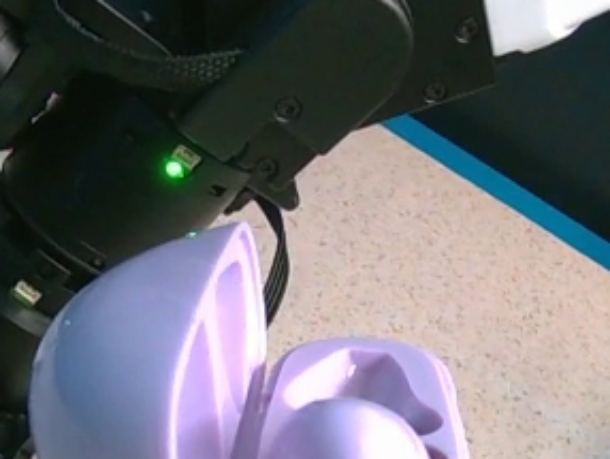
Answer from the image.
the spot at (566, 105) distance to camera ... 721 millimeters
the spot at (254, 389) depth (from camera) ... 84 millimeters
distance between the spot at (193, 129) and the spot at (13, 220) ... 69 millimeters
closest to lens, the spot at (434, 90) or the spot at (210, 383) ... the spot at (210, 383)
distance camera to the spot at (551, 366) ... 544 millimeters
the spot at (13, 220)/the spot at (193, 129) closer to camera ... the spot at (193, 129)
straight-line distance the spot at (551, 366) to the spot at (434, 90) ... 386 millimeters
